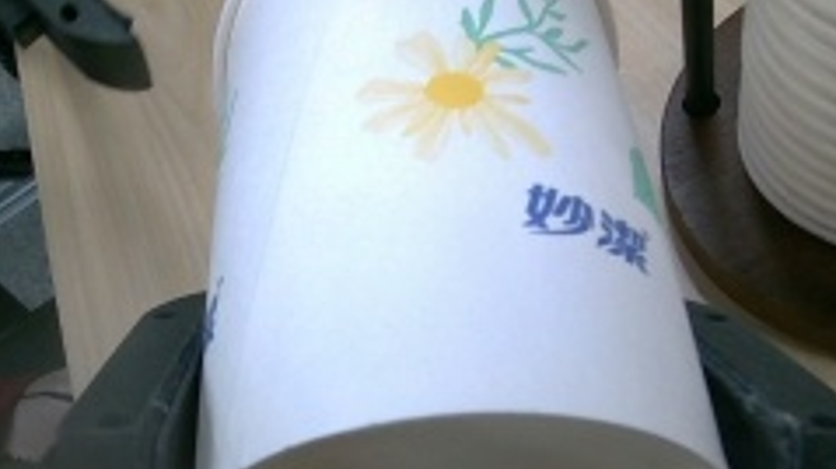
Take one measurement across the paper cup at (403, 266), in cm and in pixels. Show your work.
Real size ≈ 4.3 cm
Edges: (215, 266), (673, 266)
Size in the image = 673 - 215 = 458 px
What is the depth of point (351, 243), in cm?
6.2
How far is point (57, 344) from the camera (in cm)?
46.2
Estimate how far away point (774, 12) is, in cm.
13.0
